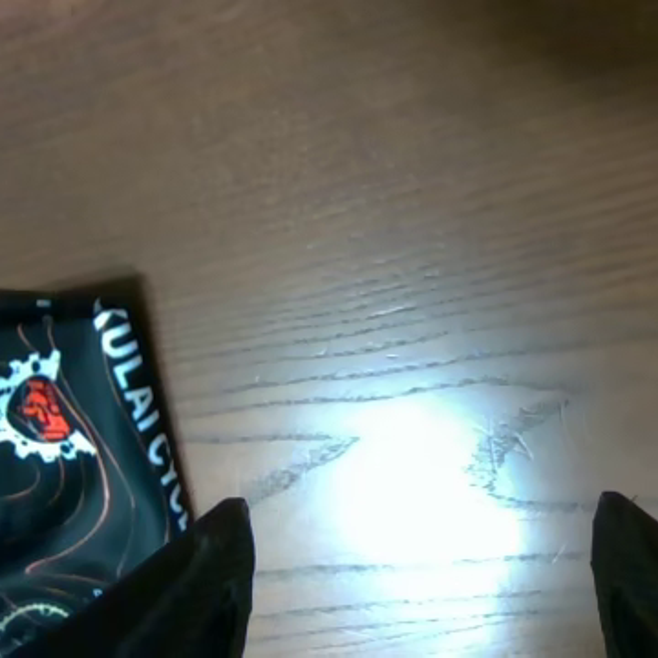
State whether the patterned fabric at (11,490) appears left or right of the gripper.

left

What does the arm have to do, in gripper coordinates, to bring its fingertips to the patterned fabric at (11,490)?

17.0 cm to the left, 9.2 cm down and 12.0 cm forward

